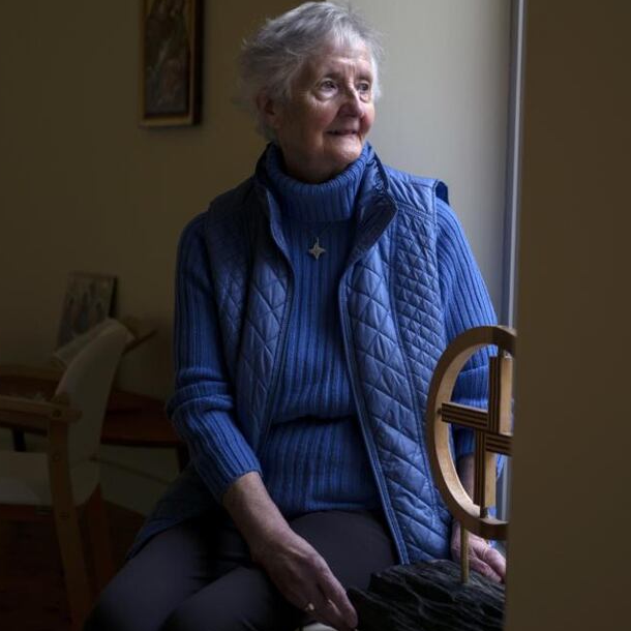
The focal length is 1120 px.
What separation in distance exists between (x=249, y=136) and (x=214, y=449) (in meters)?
1.45

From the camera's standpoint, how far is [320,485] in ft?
6.34

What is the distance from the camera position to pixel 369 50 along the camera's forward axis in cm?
211

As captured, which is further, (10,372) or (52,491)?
(10,372)

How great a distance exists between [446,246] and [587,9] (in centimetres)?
128

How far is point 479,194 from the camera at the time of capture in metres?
2.69

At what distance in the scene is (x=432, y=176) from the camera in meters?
2.63

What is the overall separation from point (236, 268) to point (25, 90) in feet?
8.49

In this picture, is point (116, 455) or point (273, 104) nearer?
point (273, 104)

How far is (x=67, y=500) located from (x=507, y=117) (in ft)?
4.67

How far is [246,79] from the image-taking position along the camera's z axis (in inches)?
84.8

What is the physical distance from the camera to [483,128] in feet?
8.81

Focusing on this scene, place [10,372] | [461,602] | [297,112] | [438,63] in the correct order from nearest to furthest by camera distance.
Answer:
1. [461,602]
2. [297,112]
3. [438,63]
4. [10,372]

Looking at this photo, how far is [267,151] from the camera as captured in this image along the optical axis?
6.99 feet

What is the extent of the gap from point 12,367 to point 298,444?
1.56 meters

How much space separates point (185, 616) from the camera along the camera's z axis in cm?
169

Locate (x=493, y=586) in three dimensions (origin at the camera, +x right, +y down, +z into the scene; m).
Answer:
(0.26, 0.40, 1.65)

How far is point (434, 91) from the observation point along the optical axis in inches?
103

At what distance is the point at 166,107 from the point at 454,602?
92.2 inches

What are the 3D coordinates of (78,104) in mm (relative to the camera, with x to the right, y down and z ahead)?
(-864, -766, 4035)

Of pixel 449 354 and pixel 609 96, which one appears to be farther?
pixel 449 354

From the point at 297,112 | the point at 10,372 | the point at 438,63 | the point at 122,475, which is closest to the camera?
the point at 297,112

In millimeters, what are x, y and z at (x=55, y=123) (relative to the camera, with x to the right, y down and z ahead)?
(-976, -720, 4162)
